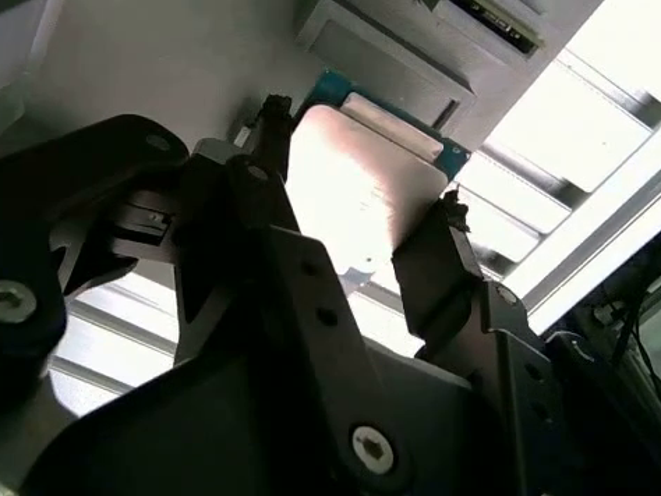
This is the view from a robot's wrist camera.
what is distance of pixel (644,265) to the camera
Give it in centimetres.
Answer: 110.1
what is distance of pixel (368,99) to the camera
Give it in centimetres.
Answer: 13.3
what is distance of pixel (105,332) to the camera
Give it in centimetres.
Answer: 25.6
